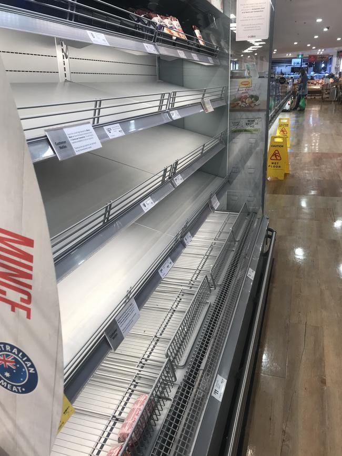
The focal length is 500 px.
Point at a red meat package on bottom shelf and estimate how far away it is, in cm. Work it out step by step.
Location: (133, 419)
Edges: (122, 442), (148, 396)
Apparent size = √((148 - 122)² + (442 - 396)²) = 53 px
Real size ≈ 17.0 cm
Distance = focal length × real size / apparent size = 500 × 17.0 / 53 = 160.4 cm
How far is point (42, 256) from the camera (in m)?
1.08
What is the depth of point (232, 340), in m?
2.15
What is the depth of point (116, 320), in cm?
158.9
